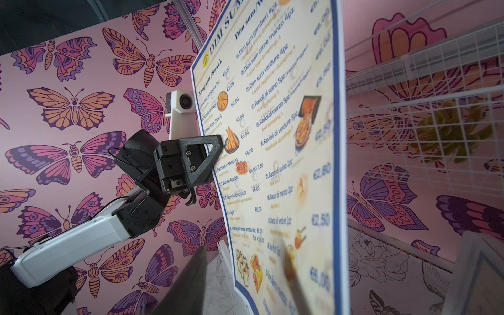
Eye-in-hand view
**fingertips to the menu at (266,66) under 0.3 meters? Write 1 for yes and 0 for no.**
1

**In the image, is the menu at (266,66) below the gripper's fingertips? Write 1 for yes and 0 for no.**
0

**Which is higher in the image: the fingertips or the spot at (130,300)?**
the fingertips

